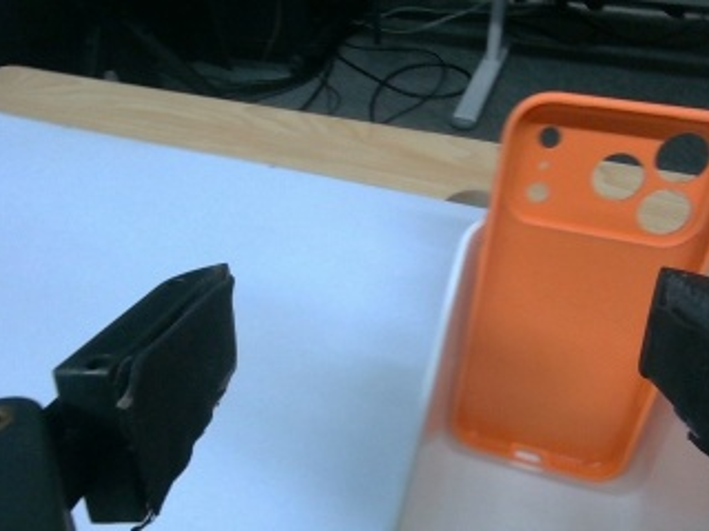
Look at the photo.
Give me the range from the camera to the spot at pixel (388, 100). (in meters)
1.53
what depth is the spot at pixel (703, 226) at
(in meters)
0.15
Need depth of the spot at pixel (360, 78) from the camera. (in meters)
1.63
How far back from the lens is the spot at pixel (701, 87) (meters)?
1.42
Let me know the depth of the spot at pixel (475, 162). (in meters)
0.38
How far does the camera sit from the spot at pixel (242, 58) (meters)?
1.56
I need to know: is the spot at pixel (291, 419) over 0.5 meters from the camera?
no
